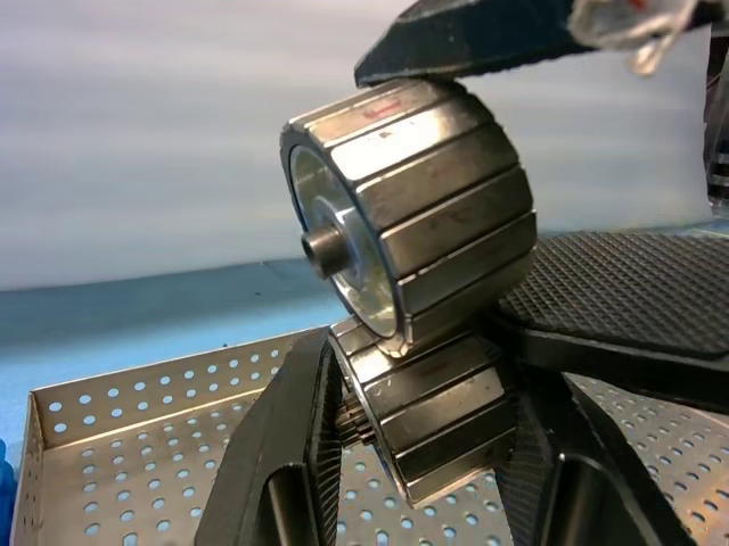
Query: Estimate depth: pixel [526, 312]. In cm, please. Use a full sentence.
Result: From the viewpoint of this photo, pixel [526, 312] is 6.9cm away.
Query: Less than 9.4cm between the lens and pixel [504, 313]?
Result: yes
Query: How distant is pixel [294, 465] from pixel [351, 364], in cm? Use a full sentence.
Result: Measured point to point, pixel [351, 364] and pixel [294, 465] are 2.0cm apart.
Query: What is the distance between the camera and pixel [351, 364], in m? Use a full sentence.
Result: Looking through the camera, pixel [351, 364] is about 0.076m away.
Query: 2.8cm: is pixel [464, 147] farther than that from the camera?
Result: yes
